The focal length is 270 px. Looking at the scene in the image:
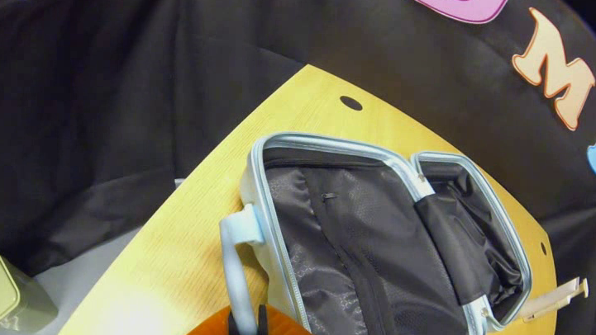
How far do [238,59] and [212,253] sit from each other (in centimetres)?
62.8

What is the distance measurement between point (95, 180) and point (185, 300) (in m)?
0.653

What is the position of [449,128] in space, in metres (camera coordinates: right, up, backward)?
(0.428, 0.139, -0.654)

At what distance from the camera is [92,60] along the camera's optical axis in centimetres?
41.3

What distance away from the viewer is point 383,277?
0.237m

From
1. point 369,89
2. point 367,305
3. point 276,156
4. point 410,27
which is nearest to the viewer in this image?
point 367,305

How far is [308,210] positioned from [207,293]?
5.41 inches

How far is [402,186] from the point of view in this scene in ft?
1.121

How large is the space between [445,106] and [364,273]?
598mm

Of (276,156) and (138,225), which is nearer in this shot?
(276,156)

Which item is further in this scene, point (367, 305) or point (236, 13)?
point (236, 13)

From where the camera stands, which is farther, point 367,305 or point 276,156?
point 276,156

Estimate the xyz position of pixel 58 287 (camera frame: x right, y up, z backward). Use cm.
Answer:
(-73.4, -39.6, -47.8)

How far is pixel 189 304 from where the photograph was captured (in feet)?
0.605

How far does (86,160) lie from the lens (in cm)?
54.5

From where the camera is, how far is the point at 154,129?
72.8cm

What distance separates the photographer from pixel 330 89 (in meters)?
0.627

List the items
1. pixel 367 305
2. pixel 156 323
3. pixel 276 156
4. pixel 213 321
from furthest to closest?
pixel 276 156 → pixel 367 305 → pixel 156 323 → pixel 213 321

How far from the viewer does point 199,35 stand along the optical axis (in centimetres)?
60.1

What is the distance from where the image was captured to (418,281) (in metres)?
0.242

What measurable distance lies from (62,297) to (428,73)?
126.6cm

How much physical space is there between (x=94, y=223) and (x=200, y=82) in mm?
602

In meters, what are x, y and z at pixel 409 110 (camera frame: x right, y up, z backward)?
(0.309, 0.186, -0.672)
